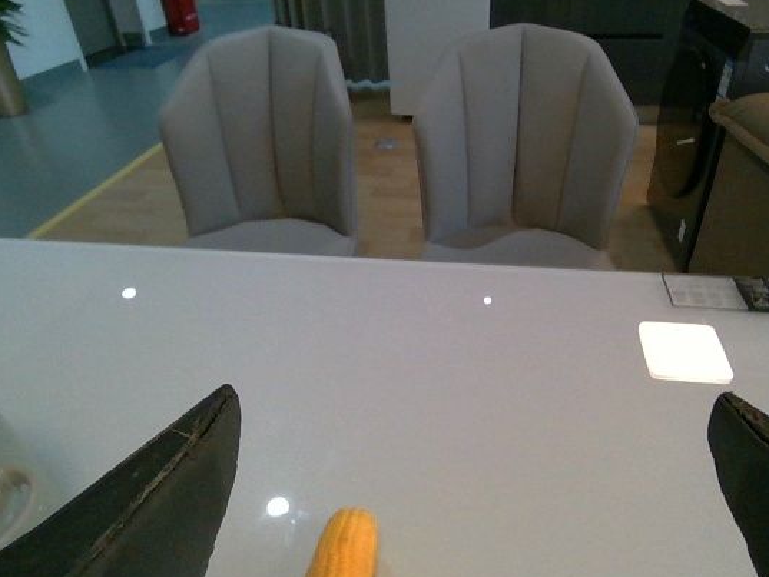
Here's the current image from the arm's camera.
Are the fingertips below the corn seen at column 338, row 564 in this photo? No.
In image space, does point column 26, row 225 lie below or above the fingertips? In the photo, point column 26, row 225 is above the fingertips.
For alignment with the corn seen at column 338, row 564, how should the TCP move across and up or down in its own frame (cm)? It's 6.7cm to the left and 27.9cm down.
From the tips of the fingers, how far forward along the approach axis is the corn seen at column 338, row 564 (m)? Approximately 0.154m.
